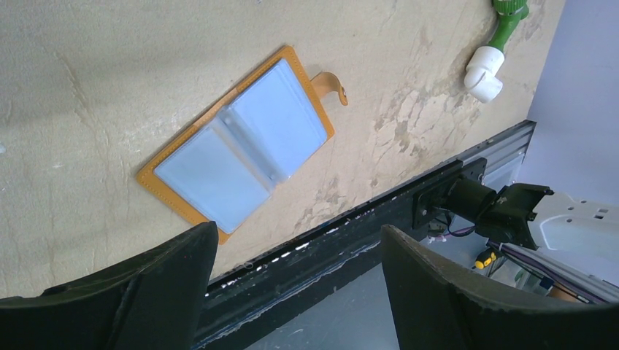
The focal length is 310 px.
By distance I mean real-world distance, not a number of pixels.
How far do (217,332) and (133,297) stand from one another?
0.987 ft

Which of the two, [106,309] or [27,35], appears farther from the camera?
[27,35]

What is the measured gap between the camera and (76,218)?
21.4cm

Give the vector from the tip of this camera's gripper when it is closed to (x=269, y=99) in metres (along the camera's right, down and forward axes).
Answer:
(-0.029, -0.088, 0.108)

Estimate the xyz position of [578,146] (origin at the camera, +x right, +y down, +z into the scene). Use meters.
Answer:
(0.518, -0.061, 0.608)

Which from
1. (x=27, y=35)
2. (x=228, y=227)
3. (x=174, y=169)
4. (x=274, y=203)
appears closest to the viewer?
(x=27, y=35)

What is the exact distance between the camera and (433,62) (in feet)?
1.254

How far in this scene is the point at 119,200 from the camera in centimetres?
22.7

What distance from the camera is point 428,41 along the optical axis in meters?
0.362

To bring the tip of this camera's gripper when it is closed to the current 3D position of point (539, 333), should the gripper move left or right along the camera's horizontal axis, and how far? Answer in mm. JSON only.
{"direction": "right", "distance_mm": 42}

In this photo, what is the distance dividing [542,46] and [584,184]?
11.45 inches

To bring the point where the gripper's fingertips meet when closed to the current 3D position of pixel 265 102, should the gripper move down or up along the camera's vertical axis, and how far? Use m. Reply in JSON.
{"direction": "up", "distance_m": 0.086}

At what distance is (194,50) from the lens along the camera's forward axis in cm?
21.7

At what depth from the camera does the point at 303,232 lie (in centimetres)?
36.6

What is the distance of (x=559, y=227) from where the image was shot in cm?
37.1

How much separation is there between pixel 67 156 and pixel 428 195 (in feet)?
1.459

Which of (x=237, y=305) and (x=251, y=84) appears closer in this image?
(x=251, y=84)

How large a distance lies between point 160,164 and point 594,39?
27.58 inches

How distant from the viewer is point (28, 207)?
7.69 inches

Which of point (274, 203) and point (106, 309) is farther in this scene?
point (274, 203)

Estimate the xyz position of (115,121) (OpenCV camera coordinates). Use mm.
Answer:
(-131, -37, 205)

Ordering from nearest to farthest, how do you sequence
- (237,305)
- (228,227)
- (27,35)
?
1. (27,35)
2. (228,227)
3. (237,305)

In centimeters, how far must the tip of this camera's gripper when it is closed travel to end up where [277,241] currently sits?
20.5

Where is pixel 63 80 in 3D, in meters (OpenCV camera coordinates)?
(-0.147, -0.057, 0.181)

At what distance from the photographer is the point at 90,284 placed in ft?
0.249

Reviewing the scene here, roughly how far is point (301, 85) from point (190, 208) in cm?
13.9

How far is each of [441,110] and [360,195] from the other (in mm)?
170
